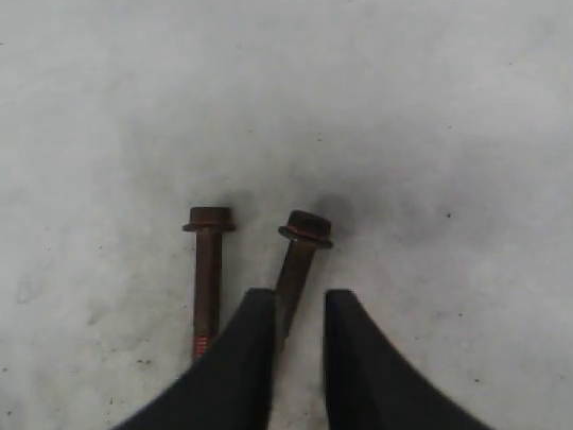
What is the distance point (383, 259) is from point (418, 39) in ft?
0.268

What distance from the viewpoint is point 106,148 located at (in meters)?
0.229

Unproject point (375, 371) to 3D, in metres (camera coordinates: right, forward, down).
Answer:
(0.014, 0.084, 0.024)

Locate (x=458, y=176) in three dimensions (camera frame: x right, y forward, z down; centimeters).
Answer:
(6.0, 18.3, -1.3)

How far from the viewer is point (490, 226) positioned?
0.586ft

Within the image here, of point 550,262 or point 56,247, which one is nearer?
point 550,262

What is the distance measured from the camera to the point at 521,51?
0.179m

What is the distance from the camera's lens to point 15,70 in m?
0.247

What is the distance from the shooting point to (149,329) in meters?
0.216

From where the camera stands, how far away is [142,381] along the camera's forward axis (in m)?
0.215

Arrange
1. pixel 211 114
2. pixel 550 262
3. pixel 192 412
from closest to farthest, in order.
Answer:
pixel 192 412 → pixel 550 262 → pixel 211 114

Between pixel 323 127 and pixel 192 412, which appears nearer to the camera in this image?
pixel 192 412

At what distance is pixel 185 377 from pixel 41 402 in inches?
7.10

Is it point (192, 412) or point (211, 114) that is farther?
point (211, 114)

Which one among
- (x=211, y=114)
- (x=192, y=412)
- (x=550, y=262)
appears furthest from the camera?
(x=211, y=114)

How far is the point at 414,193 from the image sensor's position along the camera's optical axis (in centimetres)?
18.7

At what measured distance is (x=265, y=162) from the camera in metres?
0.205

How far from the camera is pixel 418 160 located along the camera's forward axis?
0.614 ft

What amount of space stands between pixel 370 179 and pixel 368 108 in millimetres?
27

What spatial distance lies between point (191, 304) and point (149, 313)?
0.019m

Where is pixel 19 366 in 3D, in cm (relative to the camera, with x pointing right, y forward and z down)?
(-11.5, 23.4, 6.5)

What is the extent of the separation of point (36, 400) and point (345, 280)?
0.469ft

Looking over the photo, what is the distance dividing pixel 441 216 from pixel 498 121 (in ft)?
0.124
